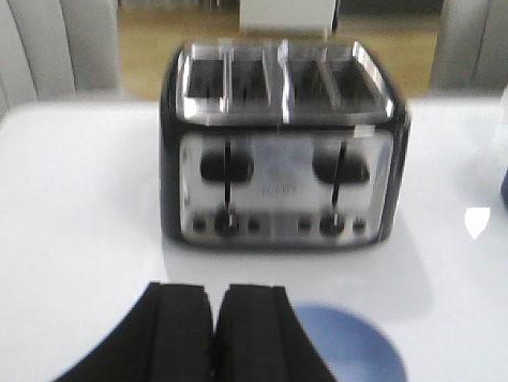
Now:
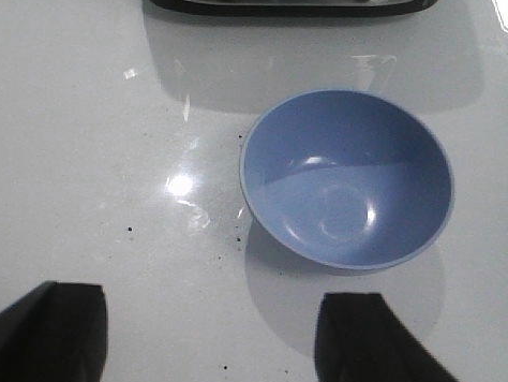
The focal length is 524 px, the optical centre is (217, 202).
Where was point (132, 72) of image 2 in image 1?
hidden
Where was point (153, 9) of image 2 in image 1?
[171, 248]
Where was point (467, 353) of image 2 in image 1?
out of view
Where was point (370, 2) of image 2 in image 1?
[334, 243]
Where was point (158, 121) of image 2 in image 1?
hidden
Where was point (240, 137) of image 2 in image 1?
hidden
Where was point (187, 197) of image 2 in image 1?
out of view
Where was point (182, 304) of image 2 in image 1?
out of view
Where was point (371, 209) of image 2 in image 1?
out of view
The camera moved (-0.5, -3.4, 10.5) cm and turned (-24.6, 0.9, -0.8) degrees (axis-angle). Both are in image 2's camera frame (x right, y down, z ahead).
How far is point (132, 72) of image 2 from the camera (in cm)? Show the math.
Same point in image 1: hidden, so can't triangulate
Depth by eye ≈ 44.7 cm
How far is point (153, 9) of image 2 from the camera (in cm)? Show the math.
Same point in image 1: (171, 248)
Lens distortion: small
With the camera's turn undone = (171, 248) rotated by (24.6, -0.9, 0.8) degrees = (161, 15)
Disparity in x = 161 - 153 = 8 px, too small to triangulate
Depth by eye ≈ 48.4 cm
